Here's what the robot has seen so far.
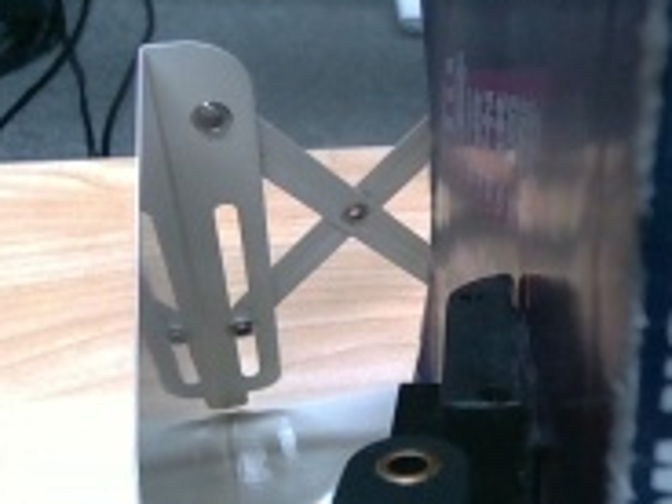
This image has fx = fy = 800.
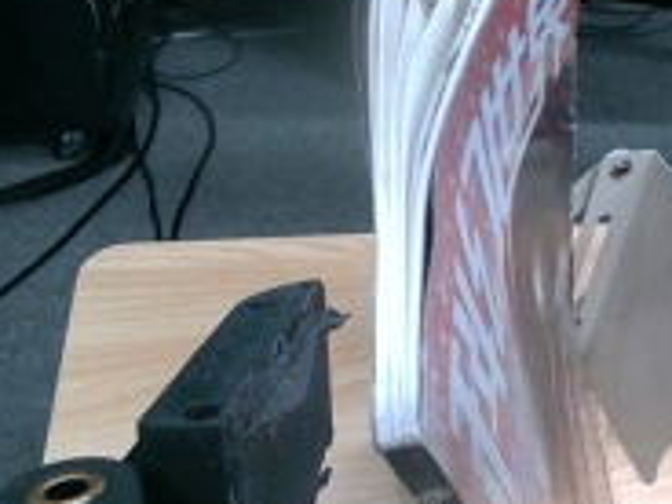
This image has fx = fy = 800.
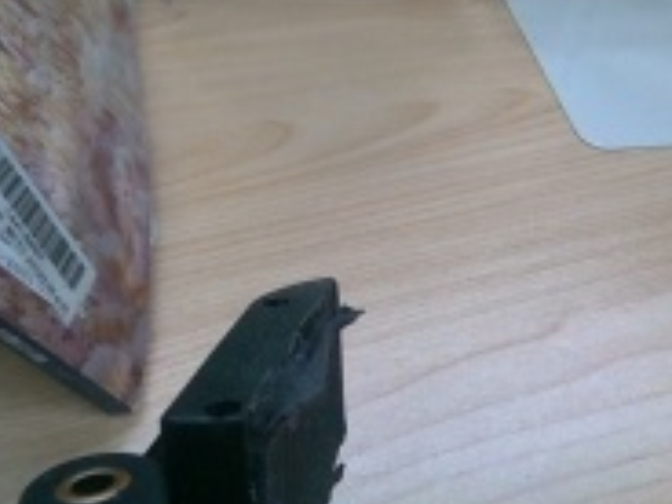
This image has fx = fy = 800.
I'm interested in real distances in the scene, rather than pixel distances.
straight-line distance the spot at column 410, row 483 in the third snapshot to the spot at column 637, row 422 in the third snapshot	0.063 meters
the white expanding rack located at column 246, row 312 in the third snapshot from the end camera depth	0.276 meters
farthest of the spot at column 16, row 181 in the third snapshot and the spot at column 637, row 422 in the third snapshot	the spot at column 637, row 422 in the third snapshot
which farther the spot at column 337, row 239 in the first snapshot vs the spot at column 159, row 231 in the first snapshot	the spot at column 337, row 239 in the first snapshot
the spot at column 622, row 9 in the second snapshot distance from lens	2.115 meters
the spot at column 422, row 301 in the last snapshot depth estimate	0.217 meters
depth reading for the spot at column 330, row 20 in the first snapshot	1.532 meters
